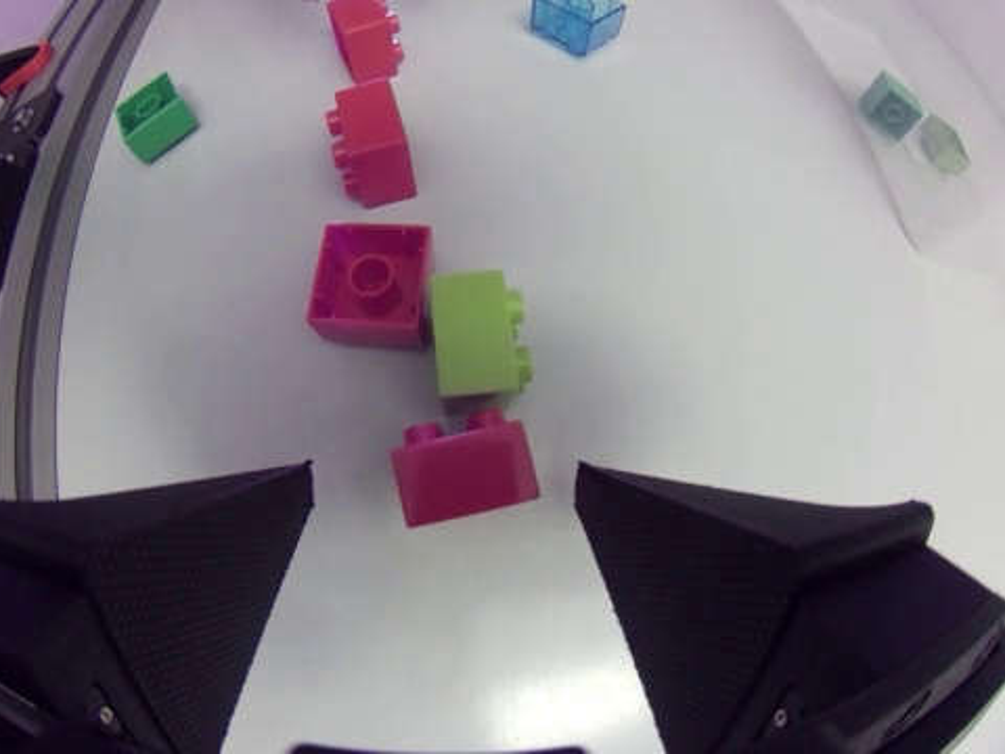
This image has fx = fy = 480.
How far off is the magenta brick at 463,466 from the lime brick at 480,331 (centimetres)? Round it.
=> 3 cm
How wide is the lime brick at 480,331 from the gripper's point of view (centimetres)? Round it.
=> 2 cm
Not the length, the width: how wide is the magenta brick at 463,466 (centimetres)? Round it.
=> 2 cm
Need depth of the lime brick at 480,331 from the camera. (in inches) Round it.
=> 5 in
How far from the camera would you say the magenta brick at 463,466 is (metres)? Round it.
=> 0.11 m
